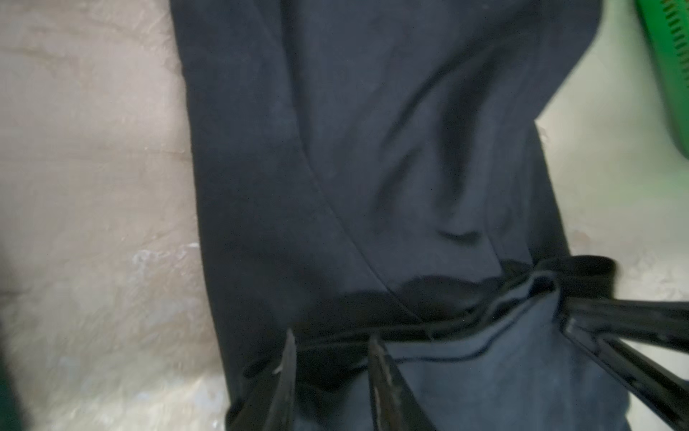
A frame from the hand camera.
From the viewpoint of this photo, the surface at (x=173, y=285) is 114 millimeters away.
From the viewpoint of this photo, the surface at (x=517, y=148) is 171 millimeters away.
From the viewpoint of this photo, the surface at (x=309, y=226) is 124 millimeters away.
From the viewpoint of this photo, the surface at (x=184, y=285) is 115 millimeters away.
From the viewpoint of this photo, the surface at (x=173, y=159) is 119 millimeters away.
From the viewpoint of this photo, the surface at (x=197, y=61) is 125 millimeters away.
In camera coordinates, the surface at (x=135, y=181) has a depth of 114 millimeters.
